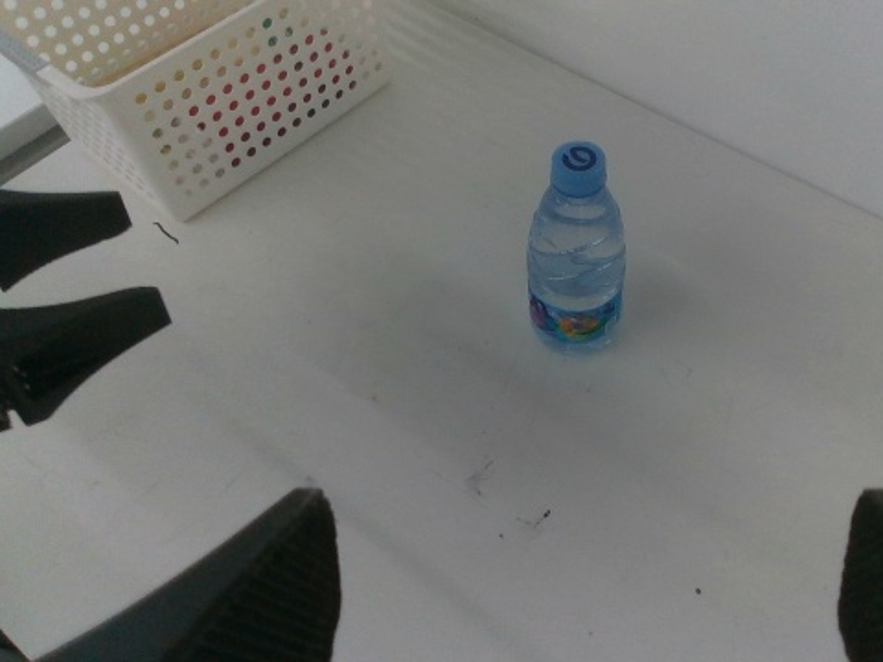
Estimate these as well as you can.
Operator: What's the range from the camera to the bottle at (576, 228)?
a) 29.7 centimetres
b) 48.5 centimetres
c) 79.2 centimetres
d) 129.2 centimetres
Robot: b) 48.5 centimetres
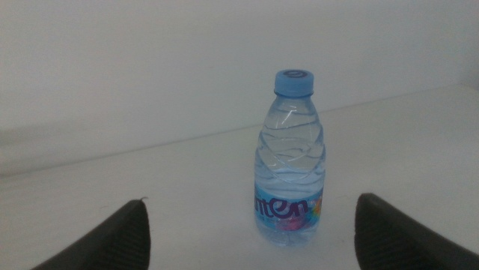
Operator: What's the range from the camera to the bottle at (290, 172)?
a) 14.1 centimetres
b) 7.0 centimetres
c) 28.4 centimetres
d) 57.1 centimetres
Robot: c) 28.4 centimetres
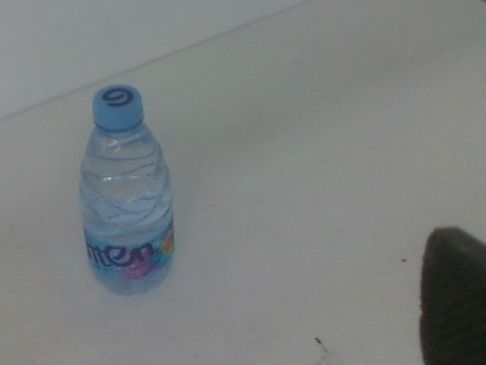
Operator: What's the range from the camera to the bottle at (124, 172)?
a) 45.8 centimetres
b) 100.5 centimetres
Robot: a) 45.8 centimetres
